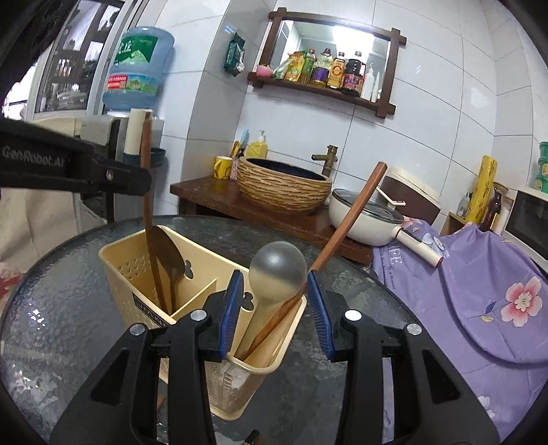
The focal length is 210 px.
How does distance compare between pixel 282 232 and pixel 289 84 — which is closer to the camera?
pixel 282 232

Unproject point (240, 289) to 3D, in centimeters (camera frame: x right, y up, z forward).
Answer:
(-1.8, -3.7, 10.8)

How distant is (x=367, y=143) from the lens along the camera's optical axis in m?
0.920

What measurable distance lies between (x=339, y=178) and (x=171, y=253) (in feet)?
3.210

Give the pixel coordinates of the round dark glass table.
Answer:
(61, 308)

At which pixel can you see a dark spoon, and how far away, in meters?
(167, 253), 0.163 meters

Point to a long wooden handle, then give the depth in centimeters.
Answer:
[356, 205], 13.2 centimeters

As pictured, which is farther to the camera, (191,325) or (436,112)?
(436,112)

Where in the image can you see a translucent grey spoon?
[277,267]

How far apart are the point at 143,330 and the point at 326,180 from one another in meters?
0.777

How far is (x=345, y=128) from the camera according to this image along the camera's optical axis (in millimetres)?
931

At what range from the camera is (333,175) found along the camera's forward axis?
1.021 meters

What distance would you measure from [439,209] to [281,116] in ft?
2.913

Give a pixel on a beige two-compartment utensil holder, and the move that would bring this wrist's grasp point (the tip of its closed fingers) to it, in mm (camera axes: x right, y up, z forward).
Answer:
(130, 270), offset (-122, -5, 16)

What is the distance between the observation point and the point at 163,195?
0.876 metres

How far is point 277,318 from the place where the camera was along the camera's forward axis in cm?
13.3

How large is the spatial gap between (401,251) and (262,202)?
0.499 metres

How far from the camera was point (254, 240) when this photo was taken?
52.1 centimetres

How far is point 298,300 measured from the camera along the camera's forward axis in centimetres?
13.1

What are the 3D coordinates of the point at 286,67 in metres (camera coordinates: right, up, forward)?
(0.062, 0.760, 0.840)

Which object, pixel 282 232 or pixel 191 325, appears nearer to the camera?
pixel 191 325

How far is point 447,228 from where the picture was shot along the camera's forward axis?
0.864m

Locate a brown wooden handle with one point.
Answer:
[148,164]
